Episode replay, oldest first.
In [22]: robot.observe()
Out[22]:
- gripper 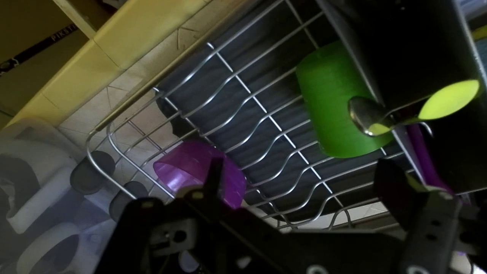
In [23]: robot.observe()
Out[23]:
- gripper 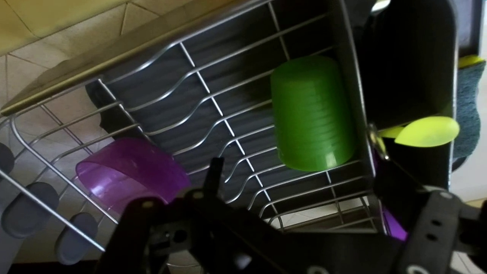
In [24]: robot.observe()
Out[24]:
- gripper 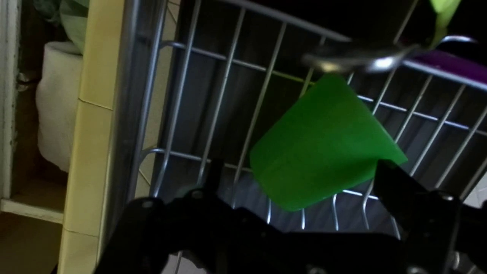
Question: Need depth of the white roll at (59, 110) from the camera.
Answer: Relative to the camera, the white roll at (59, 110) sits at a depth of 39.8 centimeters.

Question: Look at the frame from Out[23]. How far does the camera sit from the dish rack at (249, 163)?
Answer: The distance between the lens and the dish rack at (249, 163) is 34.7 centimeters.

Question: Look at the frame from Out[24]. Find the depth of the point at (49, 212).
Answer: Measured from the camera, the point at (49, 212) is 44.5 centimeters away.

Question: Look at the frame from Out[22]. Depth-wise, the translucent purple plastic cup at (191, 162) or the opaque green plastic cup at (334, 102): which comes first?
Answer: Of the translucent purple plastic cup at (191, 162) and the opaque green plastic cup at (334, 102), the shallower in depth is the opaque green plastic cup.

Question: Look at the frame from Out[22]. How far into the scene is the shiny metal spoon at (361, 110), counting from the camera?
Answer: The range from the camera to the shiny metal spoon at (361, 110) is 14.5 centimeters.

